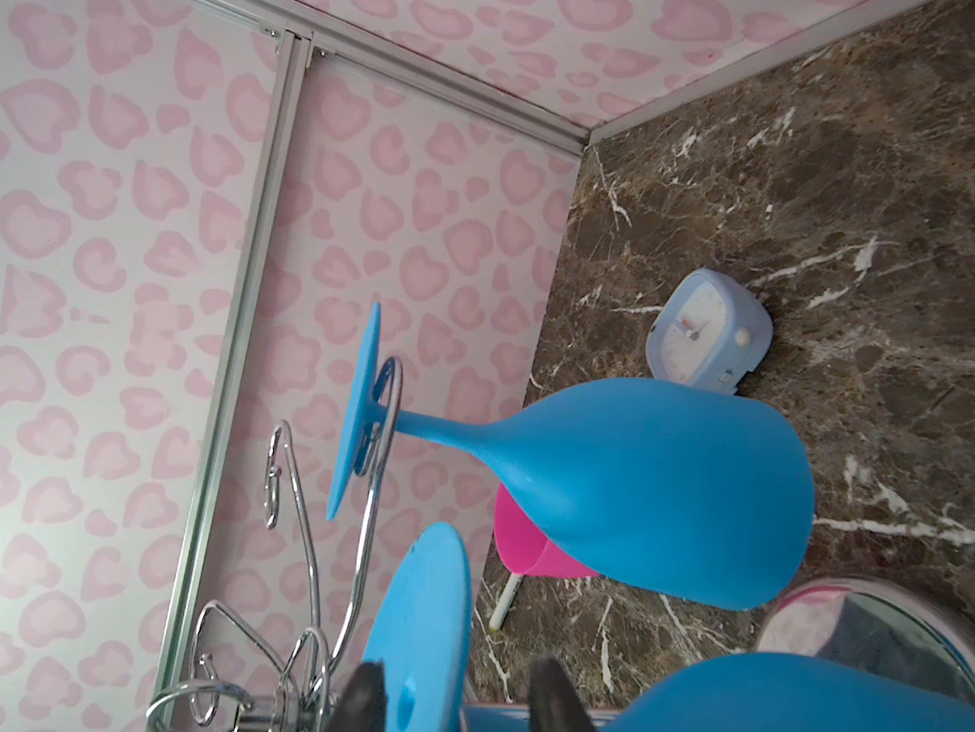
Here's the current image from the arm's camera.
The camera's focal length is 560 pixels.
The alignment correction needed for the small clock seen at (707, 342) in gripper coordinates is 20.4 centimeters to the right and 8.7 centimeters down.
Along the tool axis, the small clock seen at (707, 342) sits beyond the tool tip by 33.5 centimeters.
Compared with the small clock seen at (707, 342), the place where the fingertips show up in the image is lower.
